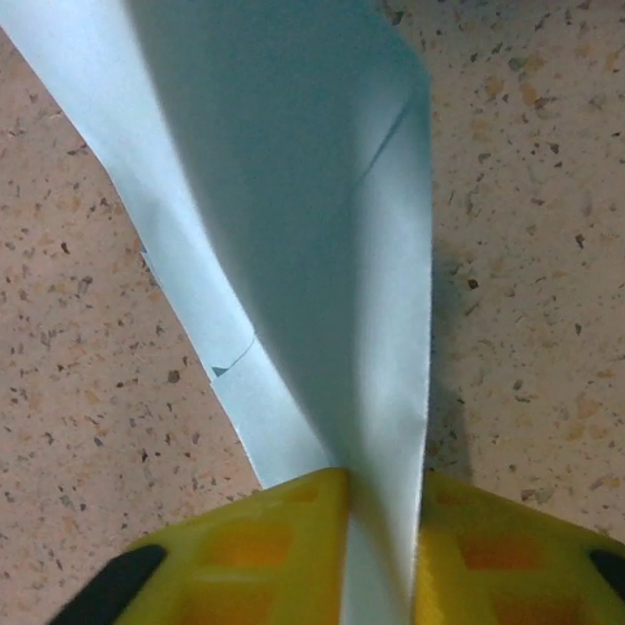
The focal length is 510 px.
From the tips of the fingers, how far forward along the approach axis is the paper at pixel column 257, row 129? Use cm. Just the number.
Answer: 5
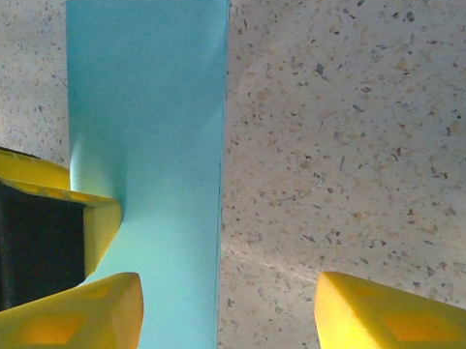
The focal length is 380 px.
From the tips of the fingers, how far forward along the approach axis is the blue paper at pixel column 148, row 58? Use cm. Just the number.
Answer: 12
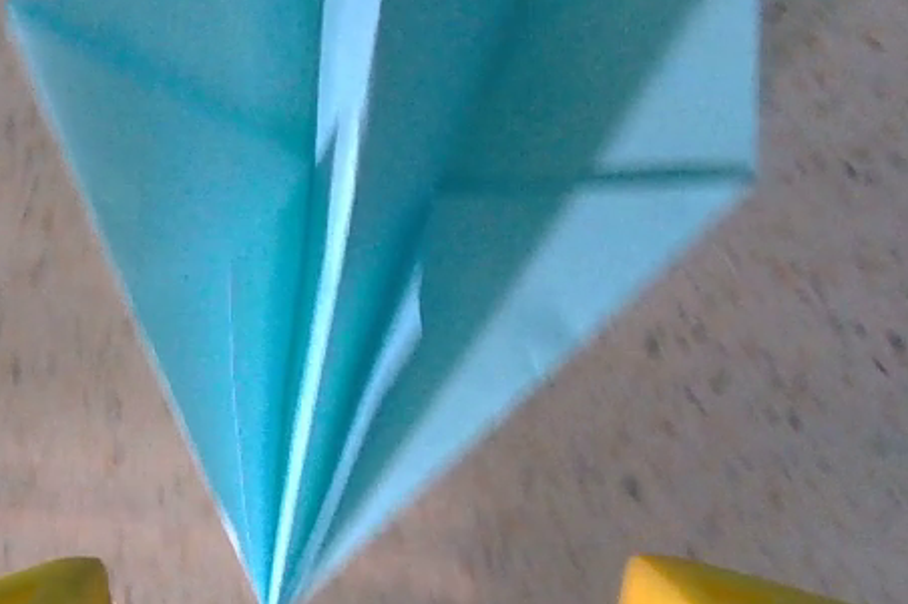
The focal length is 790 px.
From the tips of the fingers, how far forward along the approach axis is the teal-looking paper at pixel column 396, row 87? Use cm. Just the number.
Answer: 6
